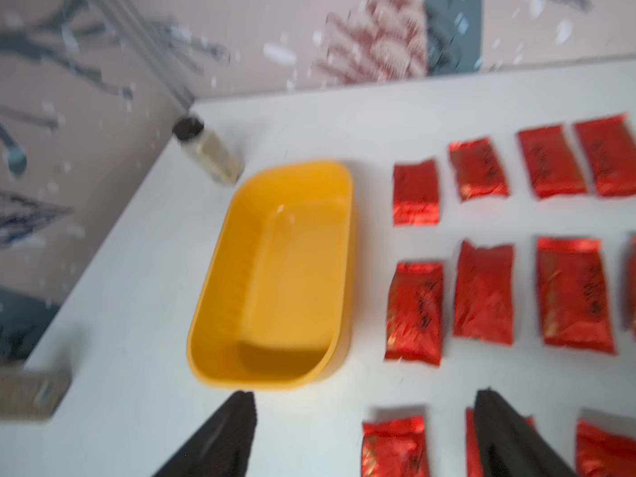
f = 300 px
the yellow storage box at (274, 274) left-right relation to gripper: left
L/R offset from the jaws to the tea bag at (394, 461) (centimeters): right by 2.6
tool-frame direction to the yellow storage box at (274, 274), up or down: down
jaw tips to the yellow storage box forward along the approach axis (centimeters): 26.1
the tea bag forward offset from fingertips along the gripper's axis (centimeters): 8.3
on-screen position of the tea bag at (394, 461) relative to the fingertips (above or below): below
